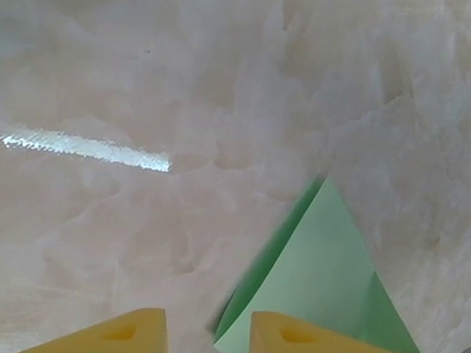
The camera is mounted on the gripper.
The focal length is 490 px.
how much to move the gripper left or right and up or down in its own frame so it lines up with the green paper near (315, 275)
Right: 5.6 centimetres / down: 9.8 centimetres.
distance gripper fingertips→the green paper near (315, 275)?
About 17.6 centimetres.
